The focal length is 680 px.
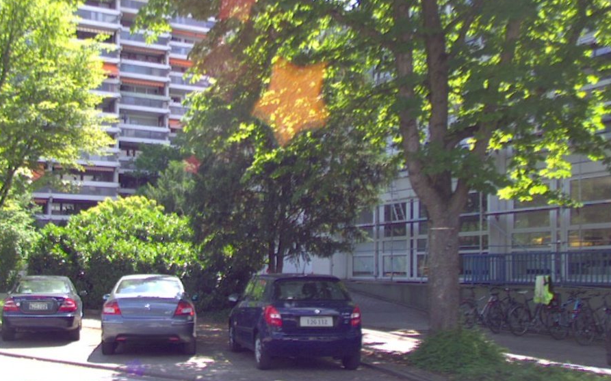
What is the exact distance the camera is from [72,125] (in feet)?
62.5

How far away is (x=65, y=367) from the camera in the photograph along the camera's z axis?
35.9 ft

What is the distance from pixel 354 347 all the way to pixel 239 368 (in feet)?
6.68

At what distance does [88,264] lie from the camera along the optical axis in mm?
21647

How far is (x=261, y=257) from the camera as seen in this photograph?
57.2ft

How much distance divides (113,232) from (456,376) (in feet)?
55.4

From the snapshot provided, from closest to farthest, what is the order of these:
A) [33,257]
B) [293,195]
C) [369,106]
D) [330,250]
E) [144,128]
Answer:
[369,106] < [293,195] < [330,250] < [33,257] < [144,128]

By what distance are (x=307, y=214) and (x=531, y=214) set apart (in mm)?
8173

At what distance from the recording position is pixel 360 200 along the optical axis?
18714 millimetres

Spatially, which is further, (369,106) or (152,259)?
(152,259)

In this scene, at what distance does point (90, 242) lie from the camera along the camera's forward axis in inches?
887

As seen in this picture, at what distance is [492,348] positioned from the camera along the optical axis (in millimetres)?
11132

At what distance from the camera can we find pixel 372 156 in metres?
17.3

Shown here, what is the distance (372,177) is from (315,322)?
738cm

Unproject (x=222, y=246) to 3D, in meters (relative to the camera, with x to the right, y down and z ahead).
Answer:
(-2.15, 1.43, 17.82)

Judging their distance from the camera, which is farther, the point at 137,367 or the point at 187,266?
the point at 187,266

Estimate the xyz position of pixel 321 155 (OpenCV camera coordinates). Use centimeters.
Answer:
(30, -72, 1513)

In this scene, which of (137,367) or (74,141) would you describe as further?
(74,141)

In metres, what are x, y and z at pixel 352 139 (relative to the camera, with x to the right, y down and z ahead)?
(1.02, -1.14, 16.78)

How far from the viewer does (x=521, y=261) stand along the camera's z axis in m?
19.9

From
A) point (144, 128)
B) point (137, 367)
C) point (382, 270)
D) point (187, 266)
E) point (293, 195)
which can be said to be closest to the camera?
point (137, 367)

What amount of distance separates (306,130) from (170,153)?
3542 cm

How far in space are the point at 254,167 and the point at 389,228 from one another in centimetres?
1014
